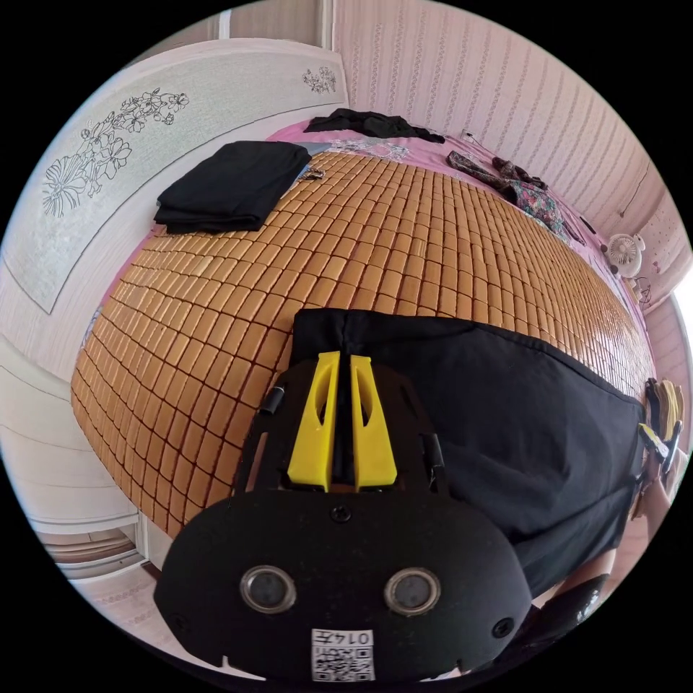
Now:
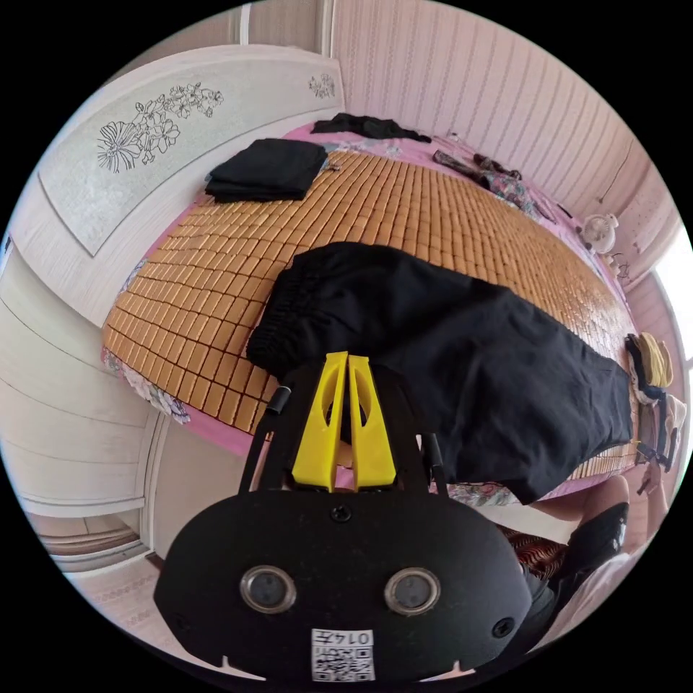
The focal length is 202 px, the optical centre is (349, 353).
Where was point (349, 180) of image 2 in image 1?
[331, 192]
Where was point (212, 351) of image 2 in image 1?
[149, 467]
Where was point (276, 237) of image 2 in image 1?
[213, 299]
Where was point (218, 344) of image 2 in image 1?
[152, 460]
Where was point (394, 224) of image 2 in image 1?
[386, 270]
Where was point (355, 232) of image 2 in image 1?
[321, 289]
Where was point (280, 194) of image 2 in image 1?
[230, 224]
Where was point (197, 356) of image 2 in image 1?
[137, 466]
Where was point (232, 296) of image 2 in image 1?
[159, 397]
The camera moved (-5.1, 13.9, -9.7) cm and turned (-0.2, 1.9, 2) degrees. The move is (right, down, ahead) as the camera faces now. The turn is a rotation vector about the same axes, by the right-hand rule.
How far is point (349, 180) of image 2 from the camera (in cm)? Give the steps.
Same point in image 1: (331, 192)
Lens distortion: too large to triangulate
Estimated depth ≈ 39.5 cm
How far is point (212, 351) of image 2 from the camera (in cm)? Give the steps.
Same point in image 1: (149, 467)
Lens distortion: too large to triangulate
Estimated depth ≈ 22.7 cm
